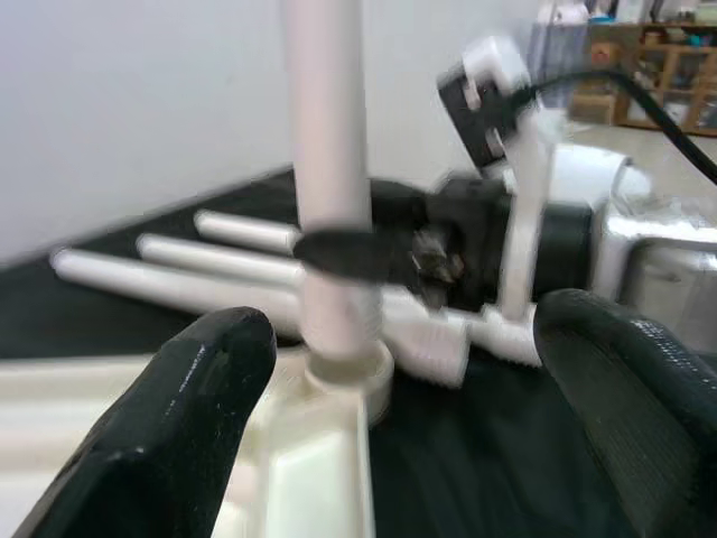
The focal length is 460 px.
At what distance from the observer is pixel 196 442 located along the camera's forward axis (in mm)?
65

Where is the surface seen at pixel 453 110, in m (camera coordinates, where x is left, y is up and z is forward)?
(-0.037, 0.071, 0.195)

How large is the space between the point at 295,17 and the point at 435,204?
0.100 m

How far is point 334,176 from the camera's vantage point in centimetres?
20.7

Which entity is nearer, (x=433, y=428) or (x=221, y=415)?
(x=221, y=415)

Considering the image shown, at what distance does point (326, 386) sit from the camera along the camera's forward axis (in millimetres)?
279

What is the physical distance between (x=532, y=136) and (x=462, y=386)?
184 mm

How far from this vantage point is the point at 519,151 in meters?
0.185

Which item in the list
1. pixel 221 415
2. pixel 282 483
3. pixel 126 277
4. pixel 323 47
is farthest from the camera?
pixel 126 277

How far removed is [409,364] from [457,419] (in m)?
0.048

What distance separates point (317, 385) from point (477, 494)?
0.109 m

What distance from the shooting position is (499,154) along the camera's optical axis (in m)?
0.191

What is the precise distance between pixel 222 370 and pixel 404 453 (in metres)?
0.220

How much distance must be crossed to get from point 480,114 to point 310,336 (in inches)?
5.88

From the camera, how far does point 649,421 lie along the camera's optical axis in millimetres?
67

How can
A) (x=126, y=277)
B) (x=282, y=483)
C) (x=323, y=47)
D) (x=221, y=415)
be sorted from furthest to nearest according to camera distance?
1. (x=126, y=277)
2. (x=282, y=483)
3. (x=323, y=47)
4. (x=221, y=415)

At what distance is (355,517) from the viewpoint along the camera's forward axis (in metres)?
0.226

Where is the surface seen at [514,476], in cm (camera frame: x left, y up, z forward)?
(-8.1, -11.1, 24.8)

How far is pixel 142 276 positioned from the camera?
1.318 ft

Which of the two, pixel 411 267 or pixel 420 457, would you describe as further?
pixel 420 457

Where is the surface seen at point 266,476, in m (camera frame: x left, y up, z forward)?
(0.057, -0.113, 0.254)

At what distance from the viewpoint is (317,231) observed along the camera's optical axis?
216mm

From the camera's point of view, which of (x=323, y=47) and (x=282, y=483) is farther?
(x=282, y=483)
